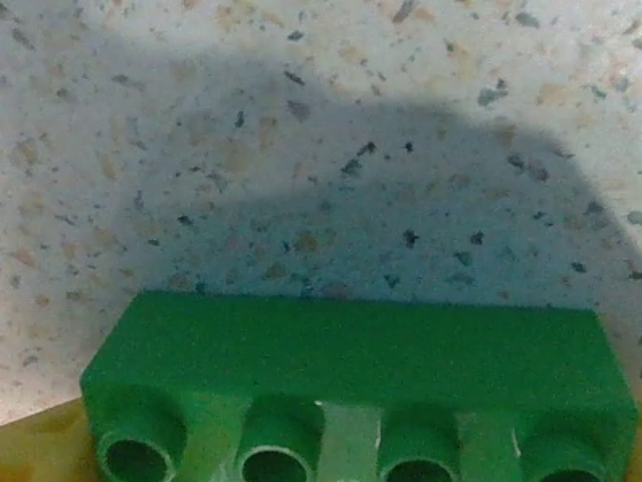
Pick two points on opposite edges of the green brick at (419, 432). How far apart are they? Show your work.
Real size: about 6.3 cm
Edge pixels: (94, 432), (633, 432)
Apparent size = 633 - 94 = 539 px
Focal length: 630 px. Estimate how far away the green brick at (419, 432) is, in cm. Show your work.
Distance from the camera = focal length * real size / apparent size = 630 * 6.3 / 539 = 7.4 cm
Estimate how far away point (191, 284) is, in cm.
8.9
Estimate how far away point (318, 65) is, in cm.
7.4
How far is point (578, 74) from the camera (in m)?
0.07
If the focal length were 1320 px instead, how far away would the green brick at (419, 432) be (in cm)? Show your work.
Distance from the camera = focal length * real size / apparent size = 1320 * 6.3 / 539 = 15.4 cm
